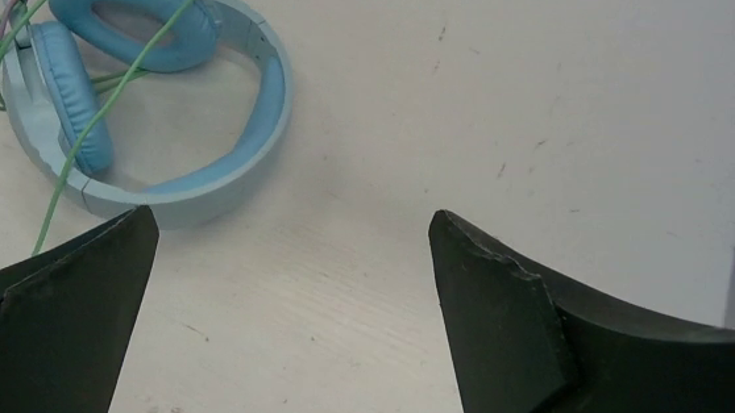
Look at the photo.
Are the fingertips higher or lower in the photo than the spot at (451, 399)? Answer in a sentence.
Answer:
The fingertips are higher in the photo.
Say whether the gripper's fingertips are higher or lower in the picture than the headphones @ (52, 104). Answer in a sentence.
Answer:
In the picture, the gripper's fingertips appear lower than the headphones @ (52, 104).
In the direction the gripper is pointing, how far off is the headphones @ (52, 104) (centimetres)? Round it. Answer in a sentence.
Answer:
Depth-wise, along the approach, the headphones @ (52, 104) lies in front of the fingers by 15 cm.
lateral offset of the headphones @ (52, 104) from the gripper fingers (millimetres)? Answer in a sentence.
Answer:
In the left-right direction, the headphones @ (52, 104) is displaced from the claw by 158 mm to the left.
